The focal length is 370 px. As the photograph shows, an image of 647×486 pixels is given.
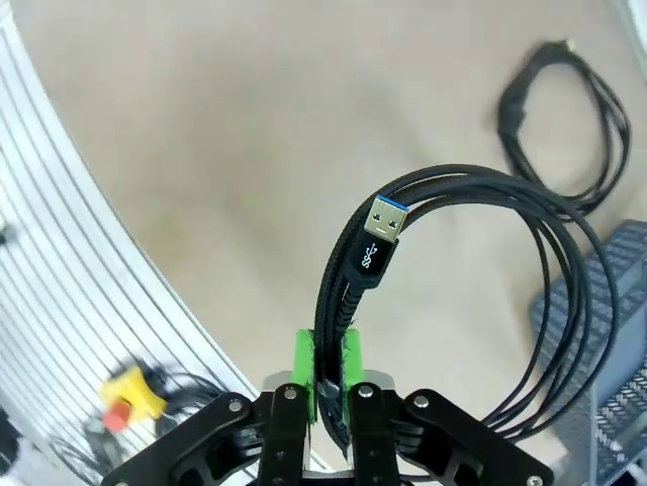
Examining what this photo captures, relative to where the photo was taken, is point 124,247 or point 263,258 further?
point 124,247

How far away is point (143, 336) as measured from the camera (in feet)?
1.537

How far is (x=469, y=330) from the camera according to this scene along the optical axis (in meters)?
0.353

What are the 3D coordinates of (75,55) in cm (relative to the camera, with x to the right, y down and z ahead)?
(-23.2, -18.2, 24.8)

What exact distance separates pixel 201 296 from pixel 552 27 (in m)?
0.444

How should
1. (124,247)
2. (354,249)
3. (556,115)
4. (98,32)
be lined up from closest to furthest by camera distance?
1. (354,249)
2. (98,32)
3. (556,115)
4. (124,247)

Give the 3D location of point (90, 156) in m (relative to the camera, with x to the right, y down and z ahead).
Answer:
(-0.212, -0.086, 0.277)

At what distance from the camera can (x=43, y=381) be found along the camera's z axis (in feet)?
1.561

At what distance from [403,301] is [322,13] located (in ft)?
0.880

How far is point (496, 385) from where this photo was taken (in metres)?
0.379

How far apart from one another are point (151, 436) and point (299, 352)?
56.3 centimetres

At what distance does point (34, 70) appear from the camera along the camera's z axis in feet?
0.805

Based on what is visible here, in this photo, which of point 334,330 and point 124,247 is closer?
point 334,330

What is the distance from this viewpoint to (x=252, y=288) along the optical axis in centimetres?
32.2

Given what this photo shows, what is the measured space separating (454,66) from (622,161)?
0.697ft

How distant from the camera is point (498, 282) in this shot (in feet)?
1.121

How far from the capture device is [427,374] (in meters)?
0.364

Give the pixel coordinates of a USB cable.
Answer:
(348, 274)
